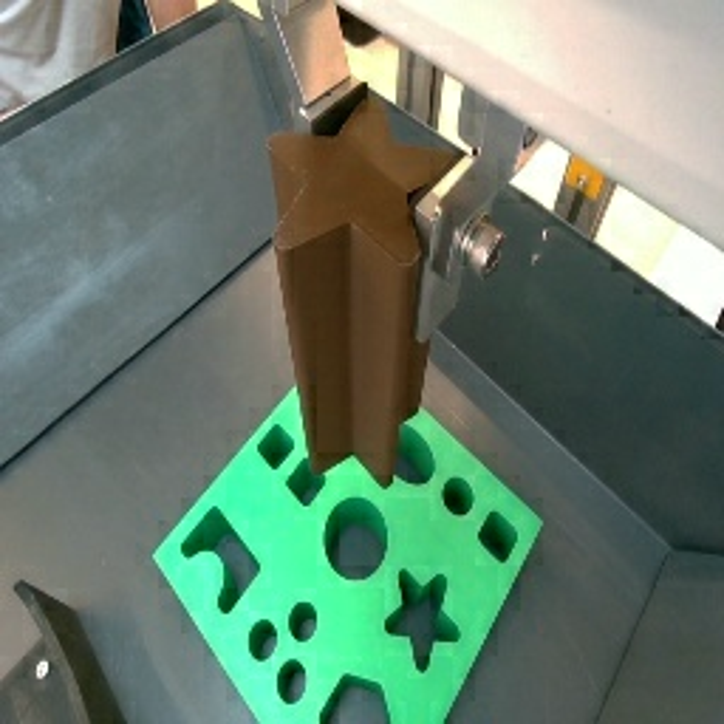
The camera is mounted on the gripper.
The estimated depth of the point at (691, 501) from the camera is 14.5 inches.
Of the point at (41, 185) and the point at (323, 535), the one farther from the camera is the point at (41, 185).
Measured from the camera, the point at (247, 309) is 21.1 inches away.
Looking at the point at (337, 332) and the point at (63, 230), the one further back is the point at (63, 230).
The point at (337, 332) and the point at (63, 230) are 18.3 inches apart.
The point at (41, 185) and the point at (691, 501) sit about 26.0 inches from each other.
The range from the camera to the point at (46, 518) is 16.6 inches.
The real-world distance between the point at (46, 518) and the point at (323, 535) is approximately 11.0 inches.
